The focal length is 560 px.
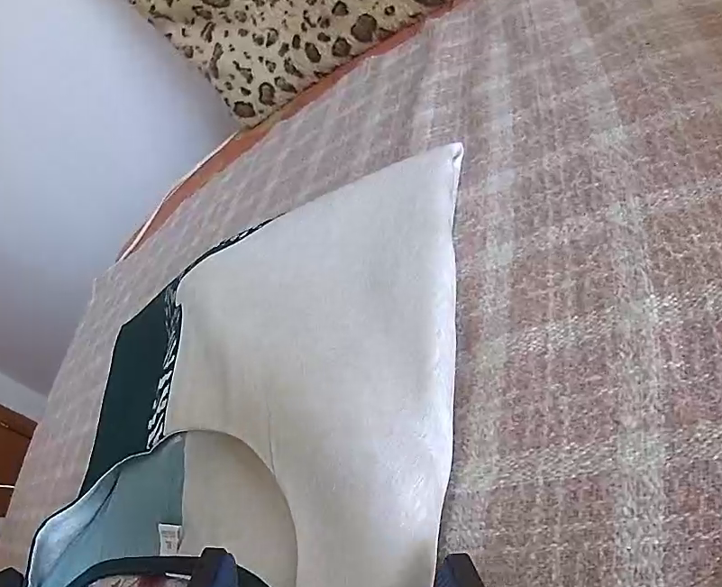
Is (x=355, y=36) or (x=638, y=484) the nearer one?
(x=638, y=484)

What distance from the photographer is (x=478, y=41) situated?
30.3cm

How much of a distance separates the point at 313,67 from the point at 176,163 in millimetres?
363

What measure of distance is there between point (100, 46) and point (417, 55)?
45.3 centimetres

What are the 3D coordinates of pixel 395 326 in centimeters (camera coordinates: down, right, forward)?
(1.1, 1.1, 18.0)

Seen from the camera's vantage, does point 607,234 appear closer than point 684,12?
Yes

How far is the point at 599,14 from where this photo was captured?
235 millimetres

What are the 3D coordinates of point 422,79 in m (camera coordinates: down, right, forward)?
(-0.128, 0.037, 0.314)

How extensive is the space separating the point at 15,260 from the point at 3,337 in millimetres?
479

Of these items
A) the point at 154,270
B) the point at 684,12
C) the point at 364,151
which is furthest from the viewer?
the point at 154,270

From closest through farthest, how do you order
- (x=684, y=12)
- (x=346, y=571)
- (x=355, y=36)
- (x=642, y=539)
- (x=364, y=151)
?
(x=642, y=539) < (x=346, y=571) < (x=684, y=12) < (x=364, y=151) < (x=355, y=36)

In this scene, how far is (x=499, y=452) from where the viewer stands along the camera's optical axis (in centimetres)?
14.4

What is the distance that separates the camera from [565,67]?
22.9 centimetres

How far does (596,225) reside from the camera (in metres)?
0.167

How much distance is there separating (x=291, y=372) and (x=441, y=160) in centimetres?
10.9

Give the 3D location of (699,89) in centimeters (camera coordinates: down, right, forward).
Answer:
(-8.1, 12.2, 16.8)

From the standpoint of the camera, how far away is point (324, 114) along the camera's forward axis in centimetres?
40.3

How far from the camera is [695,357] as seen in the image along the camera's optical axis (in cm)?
12.2

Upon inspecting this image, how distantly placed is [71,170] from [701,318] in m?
0.873

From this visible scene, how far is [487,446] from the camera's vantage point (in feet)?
0.482

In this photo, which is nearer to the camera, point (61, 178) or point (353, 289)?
point (353, 289)

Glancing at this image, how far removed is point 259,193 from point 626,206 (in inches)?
11.44

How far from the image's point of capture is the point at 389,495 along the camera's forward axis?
0.467 ft
